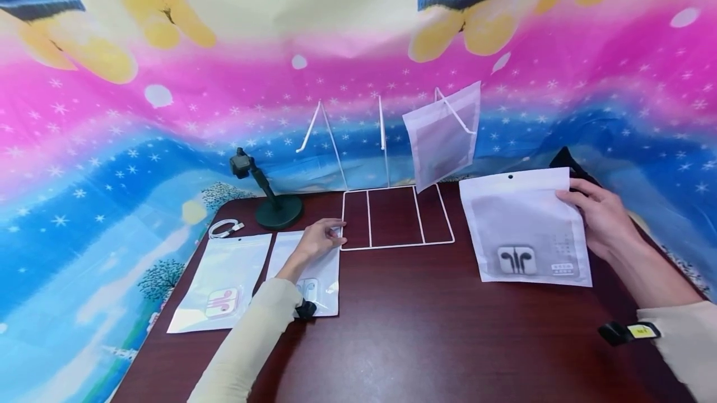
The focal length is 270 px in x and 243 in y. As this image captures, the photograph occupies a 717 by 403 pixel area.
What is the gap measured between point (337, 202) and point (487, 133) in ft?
1.416

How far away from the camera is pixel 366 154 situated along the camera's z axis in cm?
68.3

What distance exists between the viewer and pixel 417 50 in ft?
1.446

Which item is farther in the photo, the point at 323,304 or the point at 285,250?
the point at 285,250

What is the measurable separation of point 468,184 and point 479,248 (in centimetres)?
13.7

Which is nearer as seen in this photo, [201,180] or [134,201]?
[134,201]

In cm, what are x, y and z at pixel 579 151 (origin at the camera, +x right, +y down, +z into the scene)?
(51.4, -13.4, 63.9)

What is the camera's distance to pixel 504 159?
0.648m

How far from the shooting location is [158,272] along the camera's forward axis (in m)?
0.582

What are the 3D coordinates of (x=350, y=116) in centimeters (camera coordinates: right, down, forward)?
(-3.0, -20.7, 58.5)

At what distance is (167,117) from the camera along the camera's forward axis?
18.98 inches

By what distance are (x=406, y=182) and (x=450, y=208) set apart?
5.54 inches

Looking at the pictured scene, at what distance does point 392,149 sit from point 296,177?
25.3 centimetres

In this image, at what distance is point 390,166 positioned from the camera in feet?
2.314

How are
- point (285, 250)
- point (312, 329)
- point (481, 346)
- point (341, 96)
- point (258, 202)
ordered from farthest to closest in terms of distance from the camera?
point (258, 202)
point (285, 250)
point (341, 96)
point (312, 329)
point (481, 346)

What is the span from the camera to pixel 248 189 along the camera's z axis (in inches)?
29.54

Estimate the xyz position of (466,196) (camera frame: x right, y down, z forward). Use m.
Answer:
(0.187, -0.010, 0.488)

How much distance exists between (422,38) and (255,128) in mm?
372

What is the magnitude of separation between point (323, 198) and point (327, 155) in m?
0.164

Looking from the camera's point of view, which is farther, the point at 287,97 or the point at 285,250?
the point at 285,250

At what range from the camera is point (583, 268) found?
0.432 m

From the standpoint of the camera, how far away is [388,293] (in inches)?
20.66

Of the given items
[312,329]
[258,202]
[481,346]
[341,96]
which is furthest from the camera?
[258,202]
